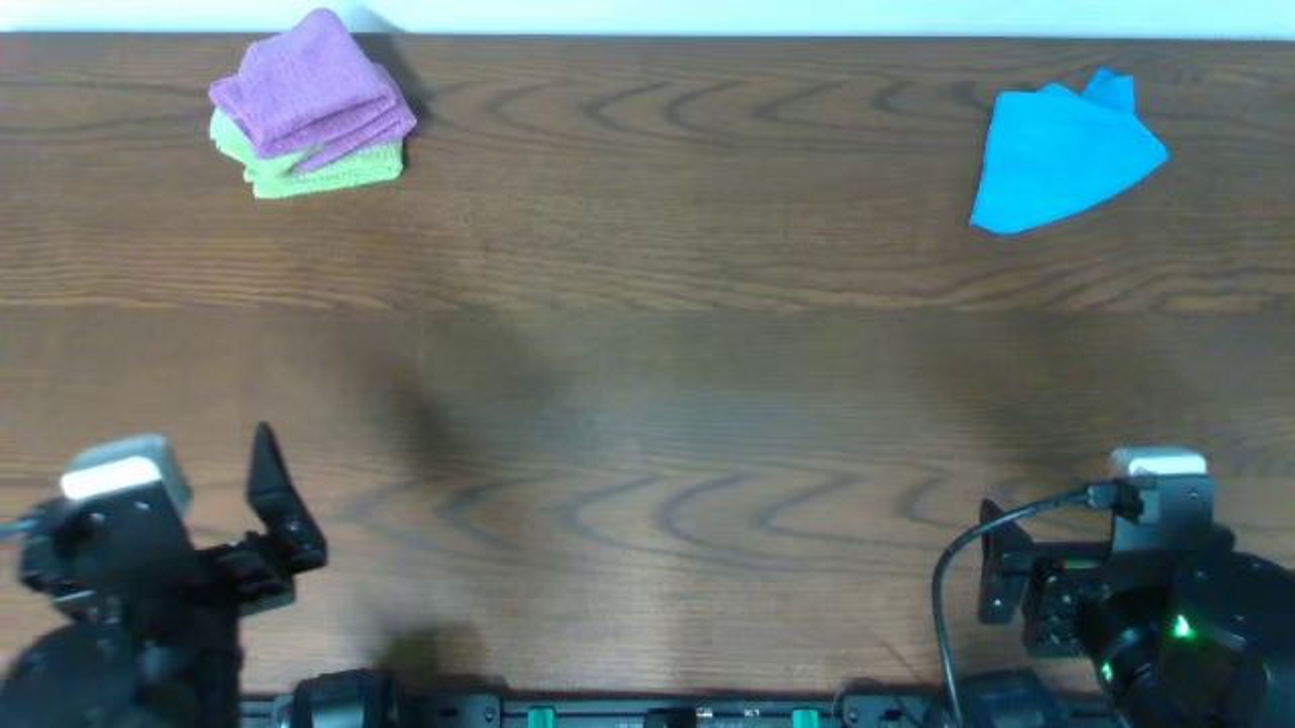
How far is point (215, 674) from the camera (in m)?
0.44
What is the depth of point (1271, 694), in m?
0.38
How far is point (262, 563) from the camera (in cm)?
46.8
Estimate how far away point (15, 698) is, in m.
0.35
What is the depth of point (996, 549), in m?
0.53
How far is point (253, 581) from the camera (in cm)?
48.0
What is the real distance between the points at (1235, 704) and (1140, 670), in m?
0.08
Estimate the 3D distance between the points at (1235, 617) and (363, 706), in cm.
56.1
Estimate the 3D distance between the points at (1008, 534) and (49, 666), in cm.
47.8
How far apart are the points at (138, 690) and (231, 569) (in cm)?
11.6
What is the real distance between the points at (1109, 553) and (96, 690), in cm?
50.1
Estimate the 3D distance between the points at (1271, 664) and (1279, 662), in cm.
0.4
